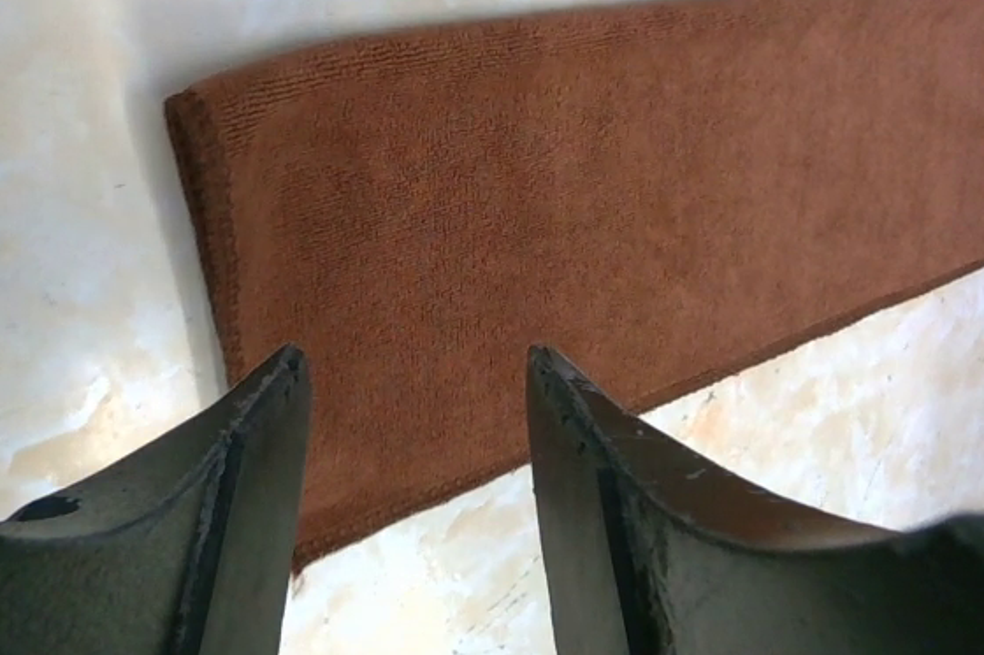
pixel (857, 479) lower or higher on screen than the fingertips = Lower.
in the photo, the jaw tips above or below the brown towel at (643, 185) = Below.
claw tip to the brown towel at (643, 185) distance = 14.2 centimetres.
